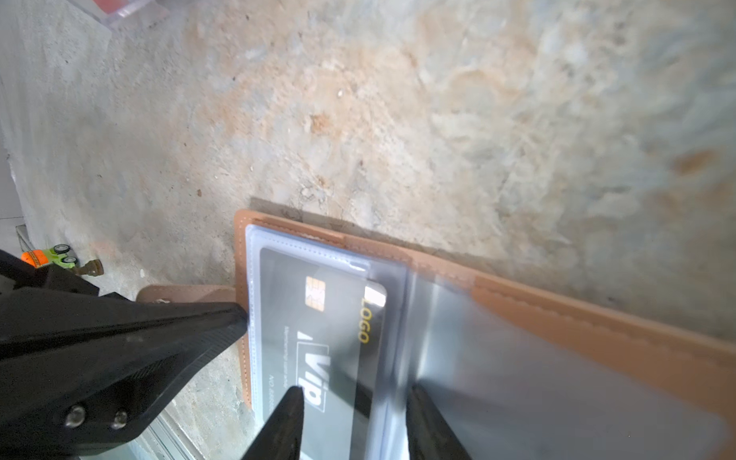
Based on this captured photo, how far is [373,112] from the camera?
0.09 meters

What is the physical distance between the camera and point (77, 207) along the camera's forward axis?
9.99 inches

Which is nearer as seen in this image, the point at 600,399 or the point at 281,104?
the point at 600,399

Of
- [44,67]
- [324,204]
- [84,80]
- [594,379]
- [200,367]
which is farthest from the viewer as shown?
[44,67]

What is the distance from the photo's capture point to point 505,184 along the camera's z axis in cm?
7.3

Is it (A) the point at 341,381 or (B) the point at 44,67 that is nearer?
(A) the point at 341,381

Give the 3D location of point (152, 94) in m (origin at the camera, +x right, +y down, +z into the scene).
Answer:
(-0.124, -0.072, 0.150)

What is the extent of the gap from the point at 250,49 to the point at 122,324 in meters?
0.12

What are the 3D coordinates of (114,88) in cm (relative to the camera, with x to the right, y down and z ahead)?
(-16.7, -8.7, 17.1)

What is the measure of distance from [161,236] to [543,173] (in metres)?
0.21

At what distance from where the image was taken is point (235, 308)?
128 mm

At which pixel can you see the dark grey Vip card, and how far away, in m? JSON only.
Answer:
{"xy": [312, 323], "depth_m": 0.111}

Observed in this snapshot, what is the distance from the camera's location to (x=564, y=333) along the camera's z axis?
7.2 centimetres

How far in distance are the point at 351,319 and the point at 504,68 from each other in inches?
3.40

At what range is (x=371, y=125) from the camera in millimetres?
89

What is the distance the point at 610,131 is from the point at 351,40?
0.237 ft

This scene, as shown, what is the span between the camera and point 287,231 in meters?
0.11

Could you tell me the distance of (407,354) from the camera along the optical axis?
95mm
